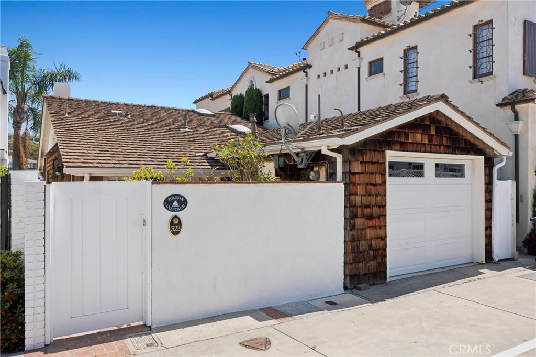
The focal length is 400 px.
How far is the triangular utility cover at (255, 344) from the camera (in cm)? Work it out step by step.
Opposite edges: (239, 343), (271, 343)
Physical size ≈ 32.9 cm
Size in the image = 271 - 239 = 32 px
Depth = focal length · physical size / size in the image = 400 · 32.9 / 32 = 411.2 cm
